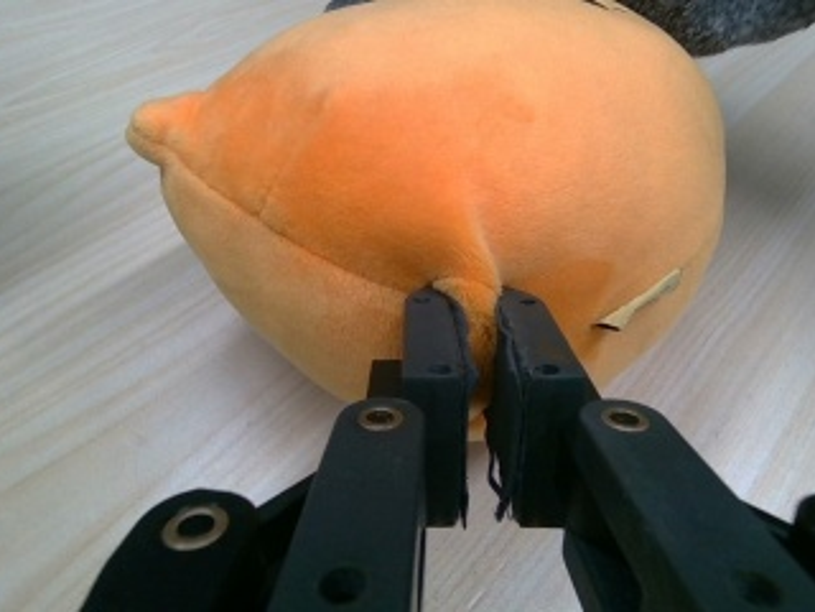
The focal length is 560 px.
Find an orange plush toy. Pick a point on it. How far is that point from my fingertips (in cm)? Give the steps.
Where the fingertips would meet: at (469, 342), depth ≈ 11.4 cm
Orange plush toy: at (454, 146), depth ≈ 9.7 cm
Forward = object depth - fingertip depth = 9.7 - 11.4 = -1.7 cm
Right of the fingertips ≈ -0.4 cm
Down from the fingertips ≈ -3.5 cm
Distance = sqrt(forward^2 + right^2 + down^2) = sqrt((-1.7)^2 + (-0.4)^2 + (-3.5)^2) = 3.9 cm
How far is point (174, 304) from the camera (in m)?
0.187
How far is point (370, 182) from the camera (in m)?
0.096
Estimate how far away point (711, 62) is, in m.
0.311
